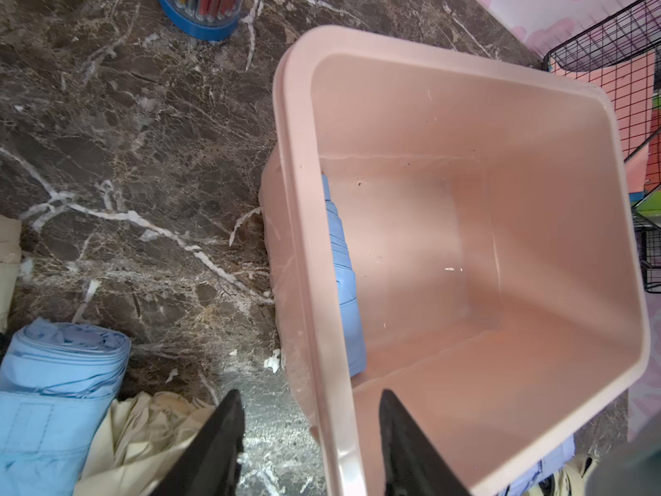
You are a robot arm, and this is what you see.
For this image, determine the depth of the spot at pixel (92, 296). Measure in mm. 184 millimeters
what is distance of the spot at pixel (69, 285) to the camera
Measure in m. 0.179 meters
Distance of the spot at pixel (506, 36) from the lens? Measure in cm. 45.0 centimeters
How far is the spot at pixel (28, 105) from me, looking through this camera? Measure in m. 0.174 meters
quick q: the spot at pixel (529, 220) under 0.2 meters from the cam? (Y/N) N
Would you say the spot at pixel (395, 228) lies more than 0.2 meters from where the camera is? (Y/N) Y
